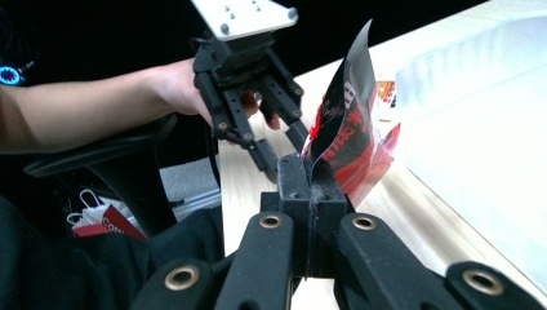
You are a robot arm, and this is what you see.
Please determine how far apart the point at x=57, y=226 and the point at x=123, y=38 are. (Unit: m) Number only.
0.748

Please determine how far apart the point at x=253, y=191 and the point at x=85, y=203 are. (Unit: m) Number only.
1.049

Please determine how far apart the point at x=76, y=74 and the point at x=280, y=22 are. (Unit: m) Number only.
1.109

Say which is more distant from the camera: the point at x=253, y=191 or the point at x=76, y=74.
point at x=76, y=74

Judge whether the point at x=57, y=226 lies more than 0.49 meters away from the camera. Return a boolean.
True

Which is at less depth: the point at x=123, y=38 or the point at x=105, y=186?
point at x=123, y=38

How much deeper does the point at x=85, y=203 sit in the image than the point at x=280, y=22 in m? Number only.
0.864

